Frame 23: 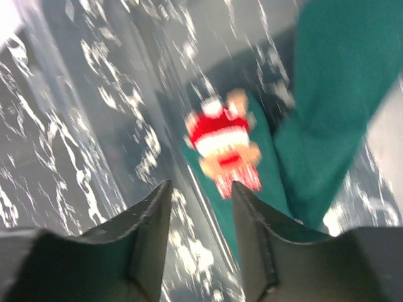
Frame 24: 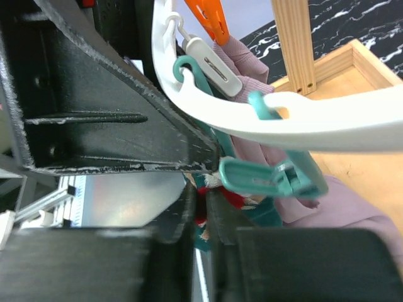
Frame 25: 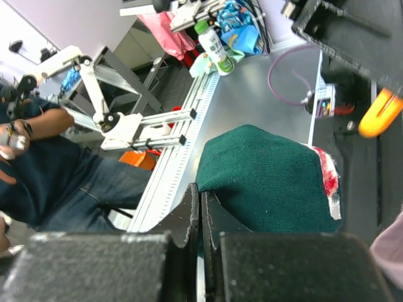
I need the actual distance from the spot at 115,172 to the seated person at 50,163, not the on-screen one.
244 mm.
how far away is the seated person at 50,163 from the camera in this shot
920 mm.
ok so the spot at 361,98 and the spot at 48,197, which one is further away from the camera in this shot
The spot at 48,197.
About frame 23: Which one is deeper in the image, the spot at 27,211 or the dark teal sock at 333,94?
The spot at 27,211.
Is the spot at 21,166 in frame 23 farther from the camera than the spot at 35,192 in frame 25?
No.
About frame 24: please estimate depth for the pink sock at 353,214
334 mm.
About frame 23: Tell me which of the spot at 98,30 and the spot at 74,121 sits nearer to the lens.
The spot at 98,30.
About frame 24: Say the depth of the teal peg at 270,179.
115 mm.
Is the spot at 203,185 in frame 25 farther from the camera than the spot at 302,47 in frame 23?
No.
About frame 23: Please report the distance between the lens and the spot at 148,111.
273 mm.
